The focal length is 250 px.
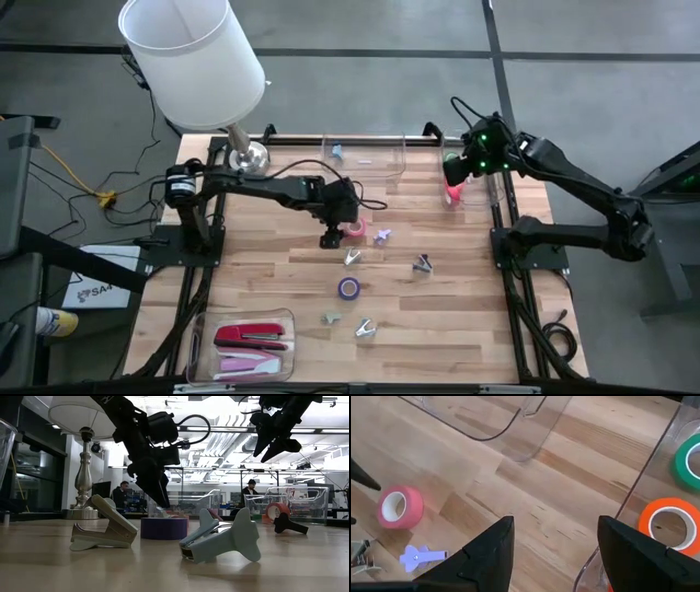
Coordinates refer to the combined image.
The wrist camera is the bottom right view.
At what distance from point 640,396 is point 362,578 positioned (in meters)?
0.463

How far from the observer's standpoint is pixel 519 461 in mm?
341

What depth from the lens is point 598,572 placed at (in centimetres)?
28.5

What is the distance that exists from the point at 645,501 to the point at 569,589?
0.132m

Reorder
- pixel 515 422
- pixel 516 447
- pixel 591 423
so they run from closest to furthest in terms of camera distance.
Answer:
1. pixel 515 422
2. pixel 591 423
3. pixel 516 447

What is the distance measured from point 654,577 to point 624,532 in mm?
22

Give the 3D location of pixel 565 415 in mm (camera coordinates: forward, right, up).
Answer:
(332, 54, 106)

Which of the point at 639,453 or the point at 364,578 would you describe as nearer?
the point at 639,453

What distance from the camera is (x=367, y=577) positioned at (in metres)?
0.385

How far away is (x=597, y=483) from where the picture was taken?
0.993 ft

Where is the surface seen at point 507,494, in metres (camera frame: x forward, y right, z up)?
(0.338, -0.024, -0.001)

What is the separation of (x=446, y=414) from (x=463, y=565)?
1.233 feet

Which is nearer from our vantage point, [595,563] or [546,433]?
[595,563]

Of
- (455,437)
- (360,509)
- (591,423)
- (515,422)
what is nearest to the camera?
(515,422)

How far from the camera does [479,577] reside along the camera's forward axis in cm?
6.2

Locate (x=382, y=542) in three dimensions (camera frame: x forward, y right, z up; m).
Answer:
(0.389, -0.213, -0.072)

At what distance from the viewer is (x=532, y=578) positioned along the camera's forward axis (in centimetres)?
30.8

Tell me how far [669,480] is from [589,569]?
0.442 feet

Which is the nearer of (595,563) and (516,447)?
(595,563)

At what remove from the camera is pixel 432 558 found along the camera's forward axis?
32.9cm

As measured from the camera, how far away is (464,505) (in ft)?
1.167

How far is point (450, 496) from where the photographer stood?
1.202ft

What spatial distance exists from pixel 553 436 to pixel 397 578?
0.295 meters
